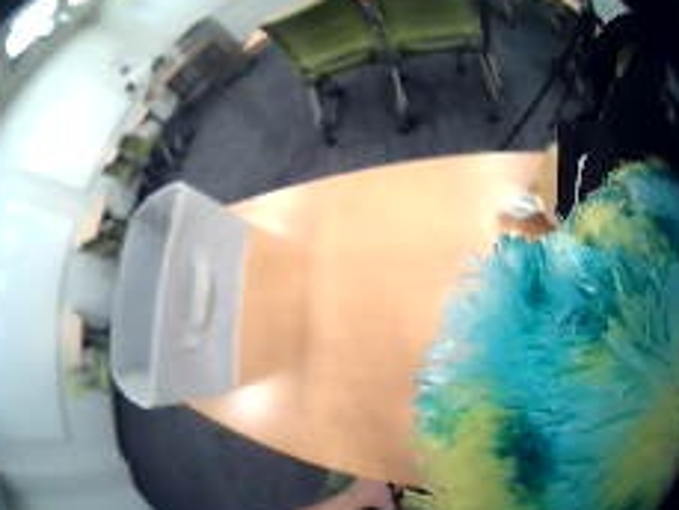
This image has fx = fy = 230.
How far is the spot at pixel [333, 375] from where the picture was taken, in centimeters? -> 30.9 cm
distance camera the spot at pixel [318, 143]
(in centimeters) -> 149.5 cm
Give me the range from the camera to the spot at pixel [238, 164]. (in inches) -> 68.0 in
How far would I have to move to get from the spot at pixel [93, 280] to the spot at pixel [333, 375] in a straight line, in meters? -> 3.007 m
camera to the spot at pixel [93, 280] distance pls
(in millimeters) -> 1616 mm
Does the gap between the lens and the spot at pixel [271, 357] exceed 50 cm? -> no
